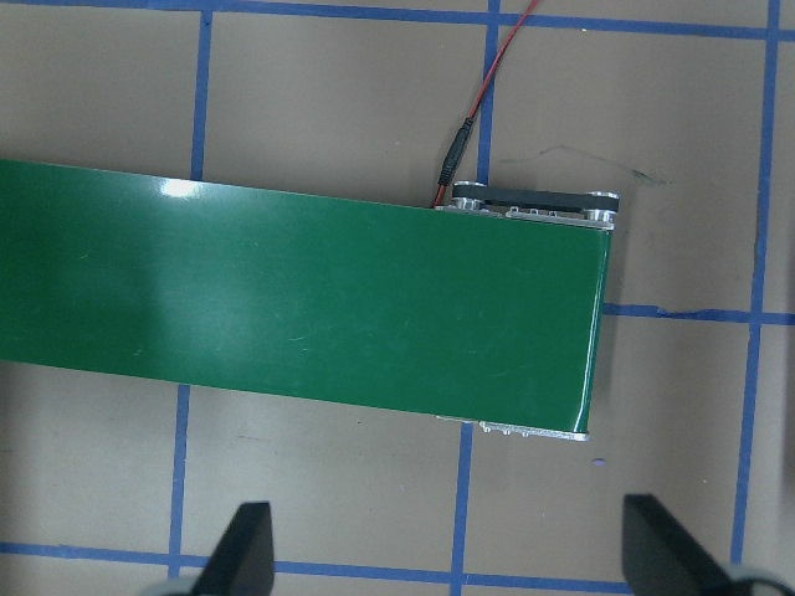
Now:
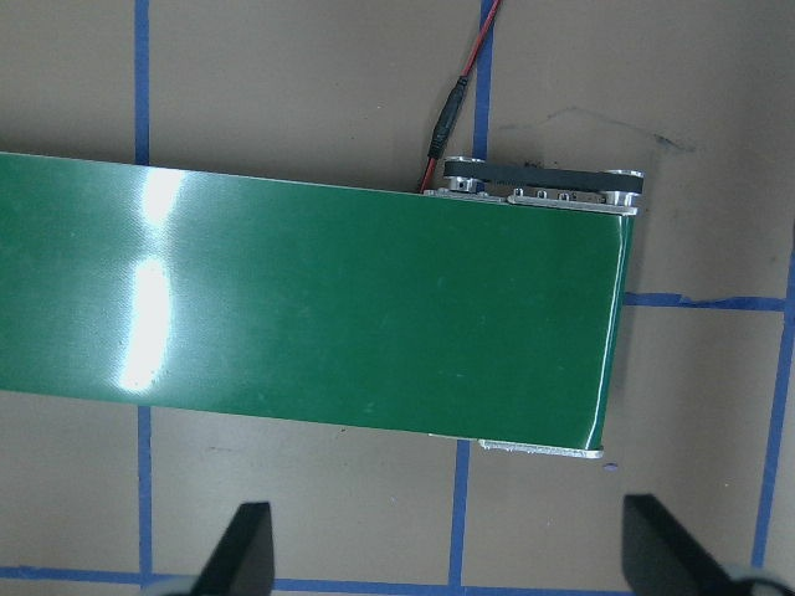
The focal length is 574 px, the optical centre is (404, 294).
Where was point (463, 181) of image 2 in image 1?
[468, 202]
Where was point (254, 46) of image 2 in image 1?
[295, 91]
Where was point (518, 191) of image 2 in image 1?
[514, 209]
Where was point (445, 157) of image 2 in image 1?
[453, 183]
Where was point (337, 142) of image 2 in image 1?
[361, 170]
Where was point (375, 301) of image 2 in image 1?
[392, 298]
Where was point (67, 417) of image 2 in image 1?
[114, 405]
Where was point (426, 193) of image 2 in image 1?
[437, 208]
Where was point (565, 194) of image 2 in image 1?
[554, 212]
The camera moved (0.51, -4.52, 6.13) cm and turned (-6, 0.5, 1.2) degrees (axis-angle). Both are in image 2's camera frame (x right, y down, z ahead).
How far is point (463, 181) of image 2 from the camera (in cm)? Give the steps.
In image 1: (468, 202)
Lens distortion: small
With the camera's turn undone = (468, 202) rotated by (6, -0.5, -1.2) degrees = (462, 138)
Parallax in y = 138 - 181 = -43 px
Pixels from centre = 138 - 294 = -156 px
Depth = (focal length * move down - pixels from centre * move ahead) / parallax = (574 * (-4.52) - (-156) * 6.13) / (-43) = (-2594.48 - (-956.28)) / (-43) = -1638.2 / (-43) = 38.1 cm
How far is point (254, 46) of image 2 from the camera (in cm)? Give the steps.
In image 1: (295, 91)
Lens distortion: small
With the camera's turn undone = (295, 91) rotated by (6, -0.5, -1.2) degrees = (280, 23)
Parallax in x = 280 - 254 = 26 px
Pixels from centre = 280 - 404 = -124 px
Depth = (focal length * move right - pixels from centre * move ahead) / parallax = (574 * 0.51 - (-124) * 6.13) / 26 = (292.74 - (-760.12)) / 26 = 1052.86 / 26 = 40.5 cm
